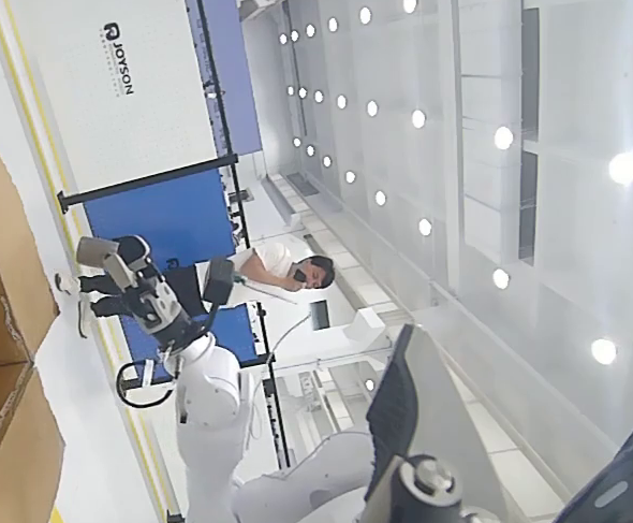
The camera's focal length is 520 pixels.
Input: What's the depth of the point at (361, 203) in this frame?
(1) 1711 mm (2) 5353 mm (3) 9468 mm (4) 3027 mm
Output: (3) 9468 mm
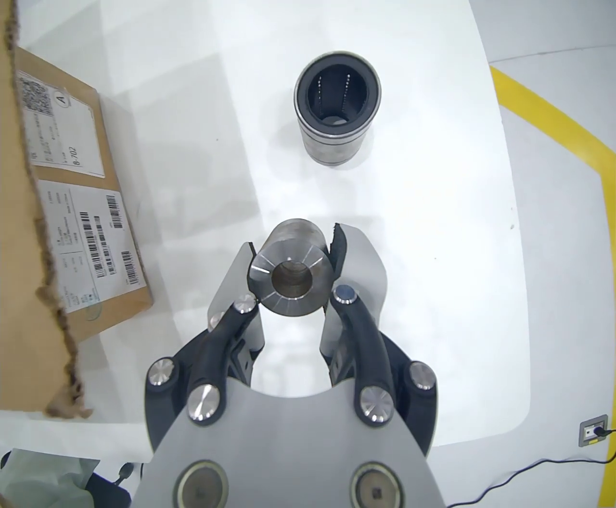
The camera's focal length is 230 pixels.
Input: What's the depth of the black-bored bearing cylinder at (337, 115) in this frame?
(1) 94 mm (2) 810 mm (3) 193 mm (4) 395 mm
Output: (3) 193 mm
